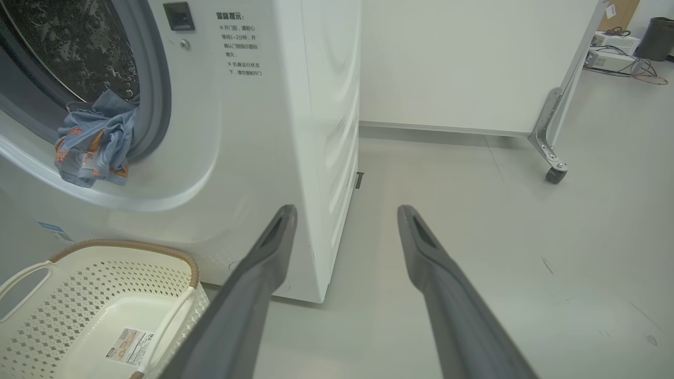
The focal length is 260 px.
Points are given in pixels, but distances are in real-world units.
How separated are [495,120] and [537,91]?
13.7 centimetres

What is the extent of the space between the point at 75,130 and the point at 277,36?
0.305 m

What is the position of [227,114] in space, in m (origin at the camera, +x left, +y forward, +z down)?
(0.102, 0.242, -0.069)

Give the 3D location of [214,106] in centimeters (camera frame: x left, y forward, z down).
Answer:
(11.8, 25.0, -7.9)

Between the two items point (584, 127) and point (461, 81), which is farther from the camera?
point (584, 127)

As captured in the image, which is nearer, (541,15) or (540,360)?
(540,360)

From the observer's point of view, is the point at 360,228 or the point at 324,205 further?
the point at 360,228

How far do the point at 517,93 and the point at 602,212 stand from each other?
41.1cm

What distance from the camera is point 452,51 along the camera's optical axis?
0.729 m

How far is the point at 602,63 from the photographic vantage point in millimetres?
1681

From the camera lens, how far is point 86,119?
1.075 ft

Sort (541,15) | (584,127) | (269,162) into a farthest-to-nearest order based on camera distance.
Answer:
(584,127) > (541,15) > (269,162)

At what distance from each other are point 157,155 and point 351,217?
1.496 feet

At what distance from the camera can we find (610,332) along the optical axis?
16.97 inches

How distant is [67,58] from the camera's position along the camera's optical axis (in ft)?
1.299

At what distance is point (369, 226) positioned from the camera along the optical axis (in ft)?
2.115

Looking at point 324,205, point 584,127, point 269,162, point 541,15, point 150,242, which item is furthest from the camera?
point 584,127

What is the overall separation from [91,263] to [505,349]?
2.100ft

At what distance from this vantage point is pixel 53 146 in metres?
0.367

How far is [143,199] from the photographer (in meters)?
0.383

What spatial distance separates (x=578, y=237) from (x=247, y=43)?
81.0 centimetres

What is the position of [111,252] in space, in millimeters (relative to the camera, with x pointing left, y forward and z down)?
(405, 454, 120)

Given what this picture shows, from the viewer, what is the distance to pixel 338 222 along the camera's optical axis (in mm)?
544
